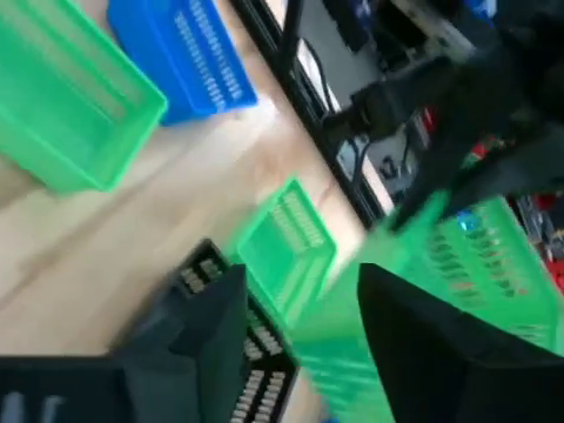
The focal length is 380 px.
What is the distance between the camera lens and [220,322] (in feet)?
0.22

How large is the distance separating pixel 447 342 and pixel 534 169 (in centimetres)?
13.0

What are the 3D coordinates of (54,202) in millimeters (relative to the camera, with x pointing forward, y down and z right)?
(267, -6, -165)

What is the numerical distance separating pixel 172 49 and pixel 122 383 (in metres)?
0.44

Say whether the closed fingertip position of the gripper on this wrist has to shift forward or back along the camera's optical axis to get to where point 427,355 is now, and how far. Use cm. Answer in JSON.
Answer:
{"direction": "back", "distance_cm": 4.0}

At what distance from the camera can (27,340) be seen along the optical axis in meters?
0.23

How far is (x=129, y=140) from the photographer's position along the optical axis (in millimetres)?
284

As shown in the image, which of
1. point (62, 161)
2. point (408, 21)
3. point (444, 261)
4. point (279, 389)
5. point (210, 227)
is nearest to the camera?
point (408, 21)

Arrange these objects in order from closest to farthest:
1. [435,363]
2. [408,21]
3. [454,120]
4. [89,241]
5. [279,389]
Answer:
[435,363], [454,120], [408,21], [89,241], [279,389]

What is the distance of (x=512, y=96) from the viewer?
160 mm

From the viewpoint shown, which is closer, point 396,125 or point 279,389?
point 279,389

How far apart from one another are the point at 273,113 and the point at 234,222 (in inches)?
8.27

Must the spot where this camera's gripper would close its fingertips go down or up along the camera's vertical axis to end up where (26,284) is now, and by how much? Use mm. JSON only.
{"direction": "down", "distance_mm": 29}

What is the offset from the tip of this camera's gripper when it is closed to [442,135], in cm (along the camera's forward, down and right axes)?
(6.6, -5.3, 6.7)

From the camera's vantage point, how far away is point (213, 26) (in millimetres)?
415

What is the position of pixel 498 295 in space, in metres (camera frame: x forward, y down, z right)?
(0.242, 0.053, 0.136)

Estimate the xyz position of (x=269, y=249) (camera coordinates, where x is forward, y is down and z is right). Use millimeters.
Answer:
(445, 45, -15)

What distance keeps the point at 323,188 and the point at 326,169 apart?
41mm

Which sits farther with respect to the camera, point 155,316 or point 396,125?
point 396,125

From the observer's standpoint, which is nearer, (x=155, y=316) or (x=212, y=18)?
(x=155, y=316)

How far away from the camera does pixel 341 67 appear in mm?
3024

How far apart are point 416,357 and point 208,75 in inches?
16.29

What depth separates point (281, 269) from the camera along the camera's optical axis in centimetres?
45.0

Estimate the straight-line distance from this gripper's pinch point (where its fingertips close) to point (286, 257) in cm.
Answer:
35.6

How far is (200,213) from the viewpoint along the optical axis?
37.9cm

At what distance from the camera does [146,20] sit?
32.4 centimetres

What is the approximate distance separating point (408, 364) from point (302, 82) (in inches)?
23.55
